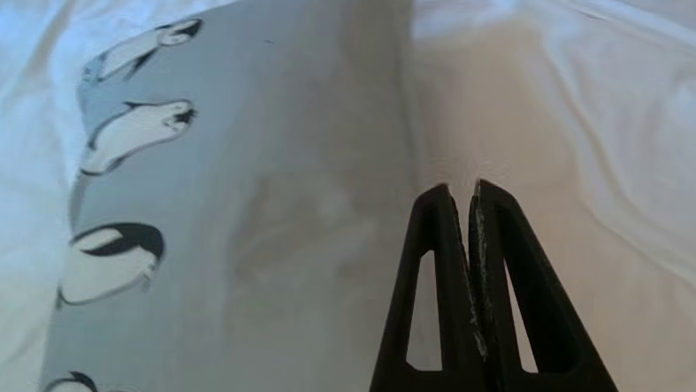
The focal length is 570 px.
I'd like to know which is nearer the camera: the point at (x=320, y=215) or the point at (x=122, y=49).
Answer: point at (x=320, y=215)
Is the point at (x=33, y=311) less than 36cm away from where the picture was taken?
Answer: no
Need to know the nearer one: the point at (x=152, y=390) or the point at (x=669, y=116).
Answer: point at (x=152, y=390)
Give the depth of the point at (x=363, y=257) relative to the camera. Use cm. Just the number.
Answer: 39.0
Could you estimate how far the point at (x=537, y=92) is from the camera, in cm? Just the number.
Answer: 60.6
What is the direct line distance between the point at (x=669, y=116) and the point at (x=537, y=92), in cm? Just the number.
Answer: 13.9
